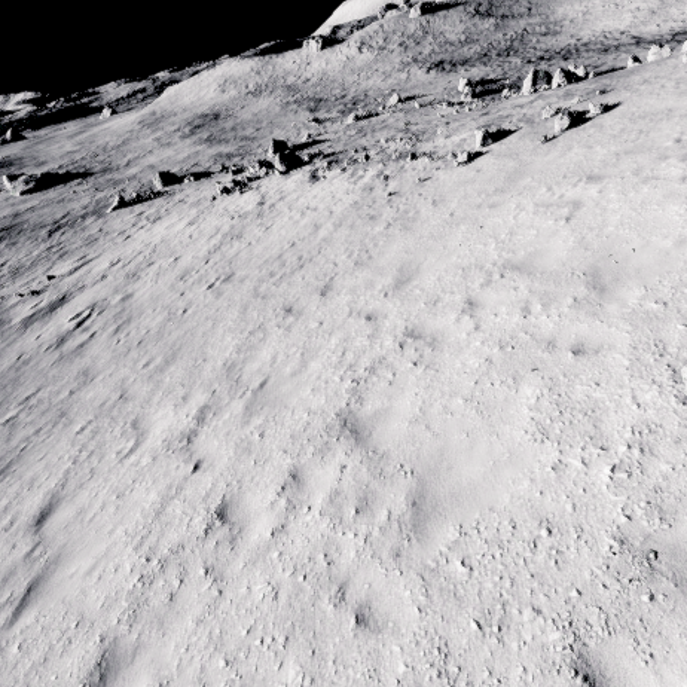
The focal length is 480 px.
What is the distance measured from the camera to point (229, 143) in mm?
58979

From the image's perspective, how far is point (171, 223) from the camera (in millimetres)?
26942

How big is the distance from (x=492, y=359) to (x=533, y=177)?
21.4 ft

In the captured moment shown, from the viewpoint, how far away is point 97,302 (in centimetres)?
1803

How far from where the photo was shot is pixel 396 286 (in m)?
9.95

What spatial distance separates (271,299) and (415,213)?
4.45 metres

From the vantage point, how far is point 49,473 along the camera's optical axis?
9.25 metres

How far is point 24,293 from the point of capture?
23.0 metres

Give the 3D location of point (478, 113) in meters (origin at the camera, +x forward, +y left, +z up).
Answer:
(25.42, -6.91, 11.66)

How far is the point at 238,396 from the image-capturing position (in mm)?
8960

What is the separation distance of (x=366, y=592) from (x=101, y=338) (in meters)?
12.8

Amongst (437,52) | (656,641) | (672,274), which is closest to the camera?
(656,641)

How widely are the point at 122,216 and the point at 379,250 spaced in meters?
30.8

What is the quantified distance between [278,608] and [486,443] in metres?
3.02

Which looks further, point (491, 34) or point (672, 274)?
point (491, 34)

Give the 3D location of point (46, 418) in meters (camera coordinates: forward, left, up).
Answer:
(11.31, 7.04, -1.82)

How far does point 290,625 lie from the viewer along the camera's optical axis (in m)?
4.75

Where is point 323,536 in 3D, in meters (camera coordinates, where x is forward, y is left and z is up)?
(5.50, 0.24, -2.31)

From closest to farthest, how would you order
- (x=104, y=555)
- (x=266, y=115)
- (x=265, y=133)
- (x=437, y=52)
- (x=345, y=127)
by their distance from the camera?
(x=104, y=555)
(x=345, y=127)
(x=265, y=133)
(x=266, y=115)
(x=437, y=52)

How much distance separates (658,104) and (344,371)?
401 inches

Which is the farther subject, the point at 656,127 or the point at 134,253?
the point at 134,253

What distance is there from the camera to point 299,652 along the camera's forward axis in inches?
176

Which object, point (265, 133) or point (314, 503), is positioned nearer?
point (314, 503)
